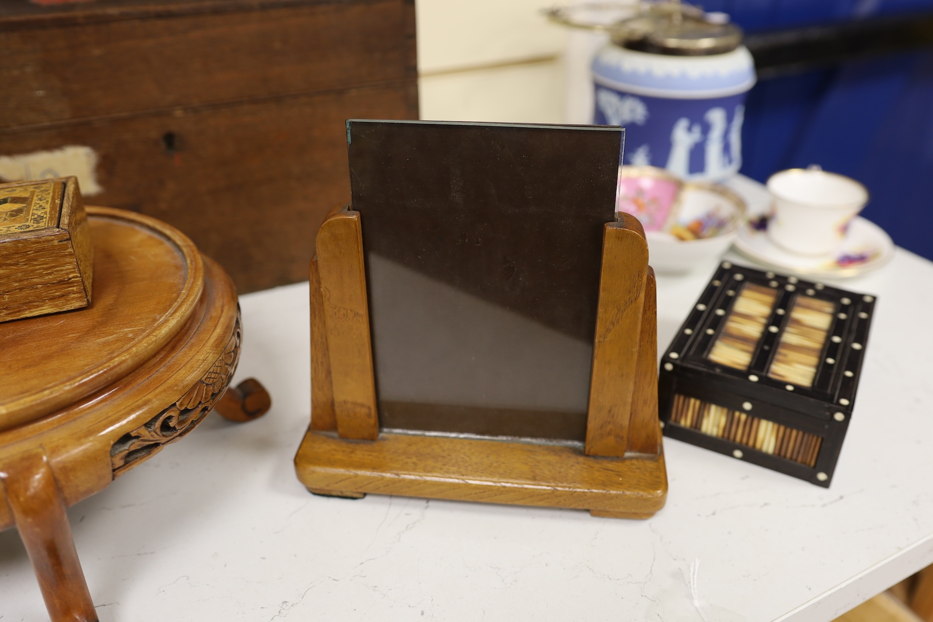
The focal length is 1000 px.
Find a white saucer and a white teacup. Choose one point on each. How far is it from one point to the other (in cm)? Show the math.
White saucer: at (838, 264), depth ≈ 86.5 cm
White teacup: at (813, 209), depth ≈ 84.0 cm
Offset in the image plane ≈ 5.4 cm
Depth offset = 86.5 - 84.0 = 2.5 cm
Distance = sqrt(offset in the image plane^2 + depth offset^2) = sqrt(5.4^2 + 2.5^2) = 6.0 cm
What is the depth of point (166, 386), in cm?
55.4
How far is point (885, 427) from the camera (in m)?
0.702
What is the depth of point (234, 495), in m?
0.648
